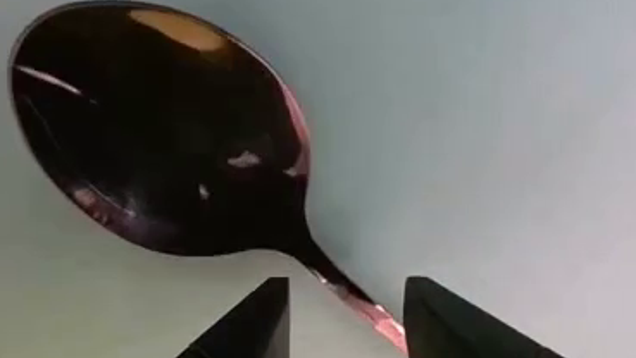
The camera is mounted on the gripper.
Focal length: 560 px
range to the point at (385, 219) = 4.8 in
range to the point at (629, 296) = 5.7 in
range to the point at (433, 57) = 4.4 in
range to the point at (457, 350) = 3.1 in
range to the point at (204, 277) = 4.6 in
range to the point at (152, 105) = 4.1 in
